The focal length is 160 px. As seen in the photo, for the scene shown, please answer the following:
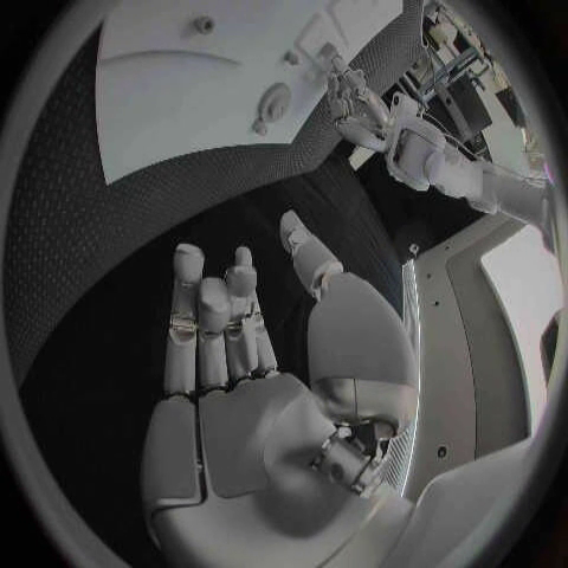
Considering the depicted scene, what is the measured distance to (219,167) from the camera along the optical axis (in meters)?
0.249

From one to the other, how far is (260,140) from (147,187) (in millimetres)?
218

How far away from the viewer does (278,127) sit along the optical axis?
265 mm

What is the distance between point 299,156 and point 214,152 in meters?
0.363

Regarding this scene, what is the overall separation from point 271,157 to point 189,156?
0.238 metres

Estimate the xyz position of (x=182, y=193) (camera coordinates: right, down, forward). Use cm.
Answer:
(-16.4, -12.2, 22.5)

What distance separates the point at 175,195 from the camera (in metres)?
0.214

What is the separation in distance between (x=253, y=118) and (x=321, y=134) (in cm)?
33.8

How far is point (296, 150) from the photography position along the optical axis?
0.418 meters

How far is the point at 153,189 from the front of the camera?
0.167 metres

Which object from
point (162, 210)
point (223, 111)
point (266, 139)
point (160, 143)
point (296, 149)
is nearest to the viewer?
point (160, 143)

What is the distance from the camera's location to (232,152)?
24.1 centimetres

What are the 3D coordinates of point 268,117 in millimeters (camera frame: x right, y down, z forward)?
(-18, -213, 203)

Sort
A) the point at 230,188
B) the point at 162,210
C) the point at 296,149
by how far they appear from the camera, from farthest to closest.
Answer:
the point at 296,149
the point at 230,188
the point at 162,210

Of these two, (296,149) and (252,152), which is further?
(296,149)

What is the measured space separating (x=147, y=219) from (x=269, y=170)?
0.331 m

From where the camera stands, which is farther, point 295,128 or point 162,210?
point 295,128

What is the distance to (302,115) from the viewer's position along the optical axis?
0.275 m

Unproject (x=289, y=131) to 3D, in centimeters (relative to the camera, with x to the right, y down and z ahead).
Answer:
(2.3, -28.0, 30.5)

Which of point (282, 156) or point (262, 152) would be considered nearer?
point (262, 152)

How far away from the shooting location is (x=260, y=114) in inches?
7.76

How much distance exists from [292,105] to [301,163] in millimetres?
325

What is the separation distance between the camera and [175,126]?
123mm
